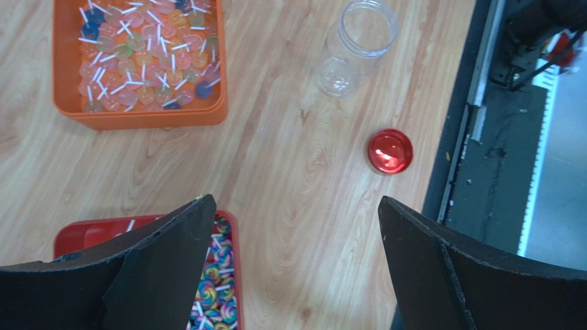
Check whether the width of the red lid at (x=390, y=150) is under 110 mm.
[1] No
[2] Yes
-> 2
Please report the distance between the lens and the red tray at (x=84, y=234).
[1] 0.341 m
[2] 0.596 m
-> 1
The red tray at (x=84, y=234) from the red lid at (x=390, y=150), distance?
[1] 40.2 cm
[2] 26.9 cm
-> 1
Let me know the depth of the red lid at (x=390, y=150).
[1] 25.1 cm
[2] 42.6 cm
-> 2
